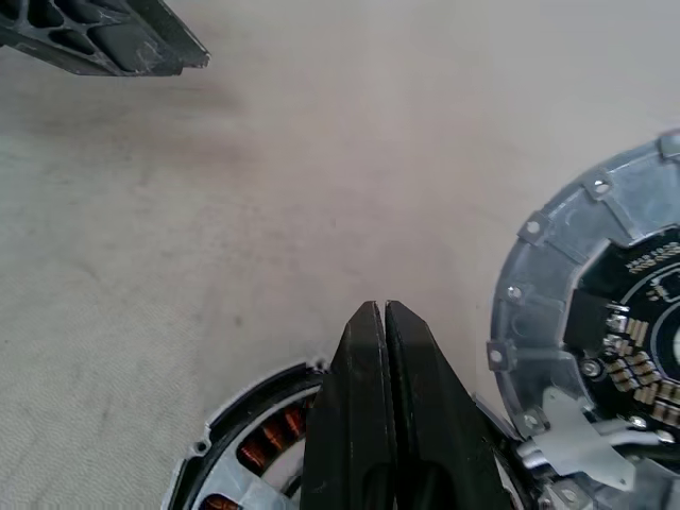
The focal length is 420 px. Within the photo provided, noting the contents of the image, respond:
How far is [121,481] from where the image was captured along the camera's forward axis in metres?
0.11

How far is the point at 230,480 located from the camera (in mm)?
98

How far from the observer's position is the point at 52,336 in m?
0.13

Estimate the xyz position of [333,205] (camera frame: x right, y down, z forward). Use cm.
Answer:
(0.1, -2.2, 17.1)

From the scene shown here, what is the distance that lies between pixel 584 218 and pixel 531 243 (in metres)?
0.01

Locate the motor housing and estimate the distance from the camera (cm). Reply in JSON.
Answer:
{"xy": [250, 445], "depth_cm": 10.2}

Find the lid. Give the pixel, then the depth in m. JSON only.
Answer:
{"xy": [596, 351], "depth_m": 0.092}

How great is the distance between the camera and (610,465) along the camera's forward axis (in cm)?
8.7

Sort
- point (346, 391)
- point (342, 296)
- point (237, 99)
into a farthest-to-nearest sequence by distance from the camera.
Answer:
1. point (237, 99)
2. point (342, 296)
3. point (346, 391)

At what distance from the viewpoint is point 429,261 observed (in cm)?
16.1

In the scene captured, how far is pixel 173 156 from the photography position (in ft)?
0.57

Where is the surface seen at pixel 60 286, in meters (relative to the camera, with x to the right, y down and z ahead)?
(-0.091, 0.009, 0.140)

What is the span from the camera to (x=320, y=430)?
0.07 meters

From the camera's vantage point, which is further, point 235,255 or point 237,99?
point 237,99

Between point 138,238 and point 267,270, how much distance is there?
0.160 ft

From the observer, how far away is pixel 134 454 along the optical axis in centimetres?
11.6

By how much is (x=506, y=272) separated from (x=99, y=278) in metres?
0.13

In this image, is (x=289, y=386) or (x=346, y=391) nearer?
(x=346, y=391)
